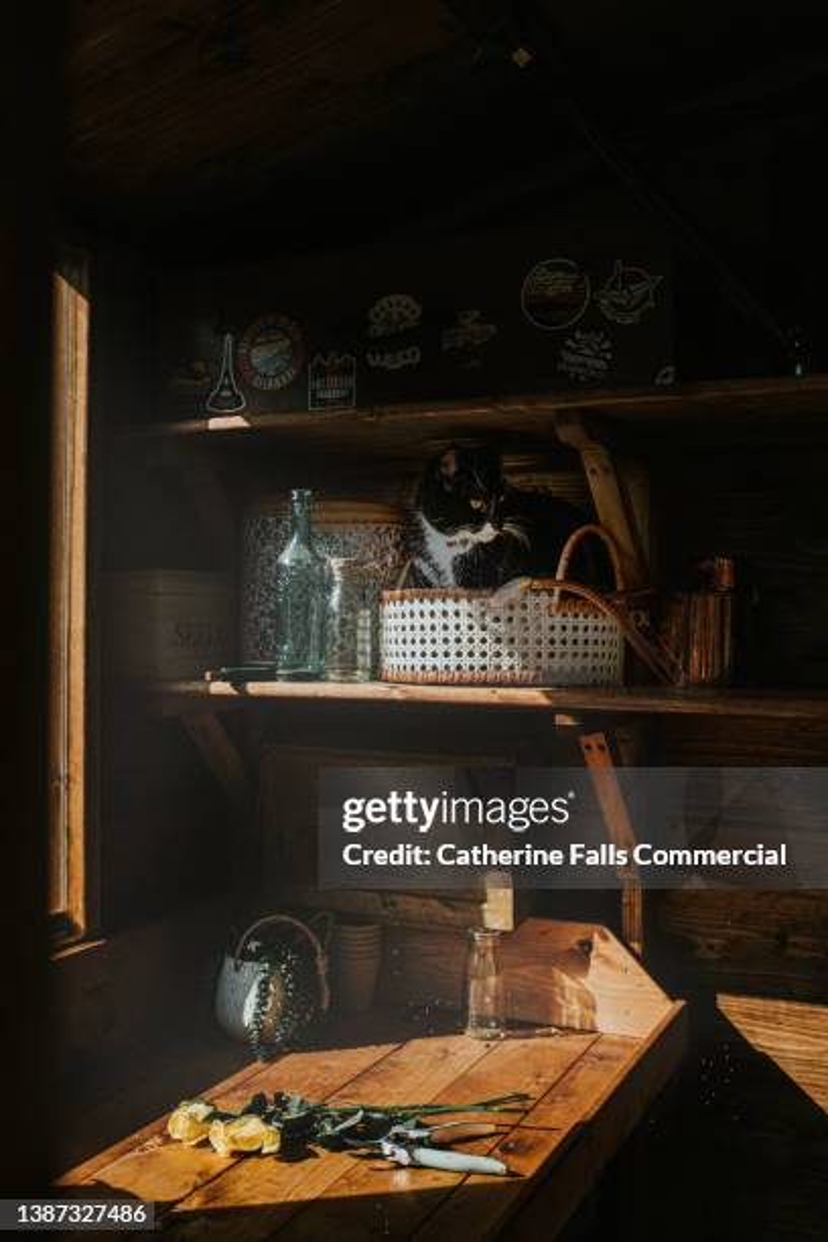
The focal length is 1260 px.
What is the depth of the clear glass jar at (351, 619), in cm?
205.7
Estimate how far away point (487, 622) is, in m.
1.840
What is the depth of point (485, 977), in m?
2.070
